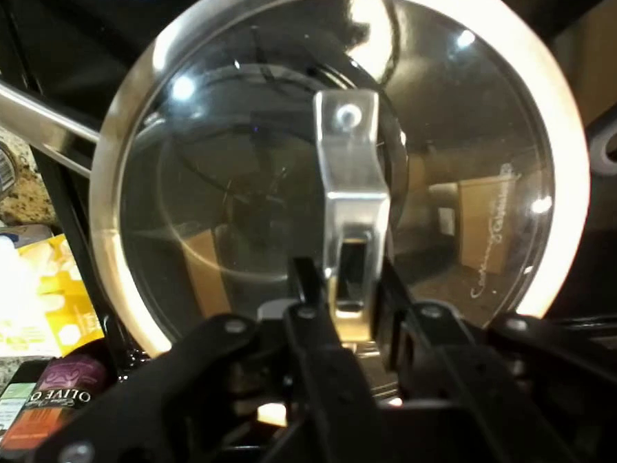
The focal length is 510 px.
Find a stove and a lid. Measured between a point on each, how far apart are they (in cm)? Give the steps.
Stove: at (70, 41), depth ≈ 36.0 cm
Lid: at (480, 158), depth ≈ 18.9 cm
Gap in the image plane ≈ 24.2 cm
Depth gap = 36.0 - 18.9 = 17.1 cm
Distance = √(gap in the image plane² + depth gap²) = √(24.2² + 17.1²) = 29.6 cm
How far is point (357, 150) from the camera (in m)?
0.15
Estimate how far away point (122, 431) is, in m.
0.09
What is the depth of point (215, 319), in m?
0.12
